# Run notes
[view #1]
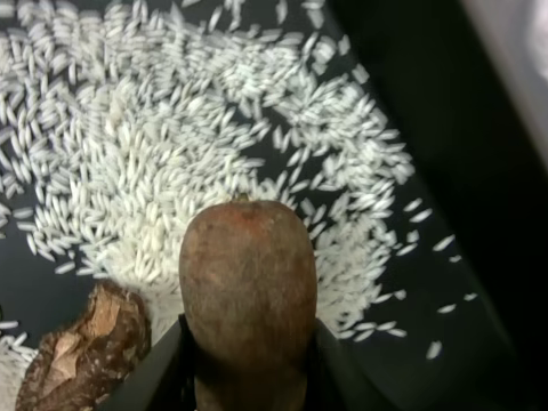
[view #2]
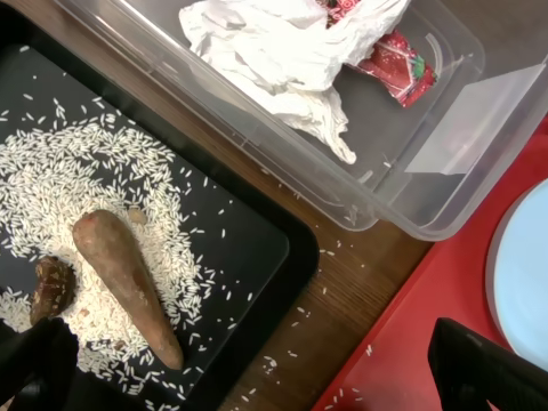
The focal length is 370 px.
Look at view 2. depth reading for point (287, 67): 25 cm
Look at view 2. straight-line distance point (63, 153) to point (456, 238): 31 cm
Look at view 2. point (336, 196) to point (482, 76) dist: 15 cm
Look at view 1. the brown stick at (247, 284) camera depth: 8 cm
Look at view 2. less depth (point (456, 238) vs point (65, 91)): point (65, 91)
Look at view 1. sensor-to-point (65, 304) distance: 12 cm
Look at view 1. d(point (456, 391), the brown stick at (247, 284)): 11 cm
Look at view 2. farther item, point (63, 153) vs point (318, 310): point (318, 310)
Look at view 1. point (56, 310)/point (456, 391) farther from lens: point (456, 391)
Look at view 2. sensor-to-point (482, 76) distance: 29 cm
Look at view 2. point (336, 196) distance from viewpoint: 29 cm
